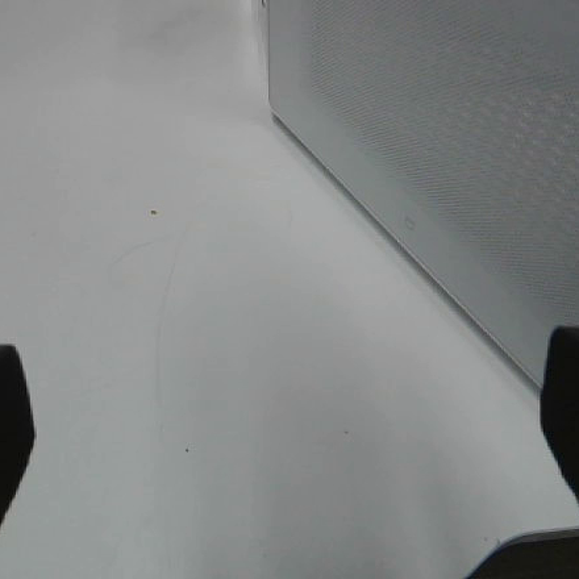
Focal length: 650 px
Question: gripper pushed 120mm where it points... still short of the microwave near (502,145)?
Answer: Yes

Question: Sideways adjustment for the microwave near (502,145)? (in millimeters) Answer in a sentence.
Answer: To be in line with the microwave near (502,145), the fingertips should slide 107mm to the right.

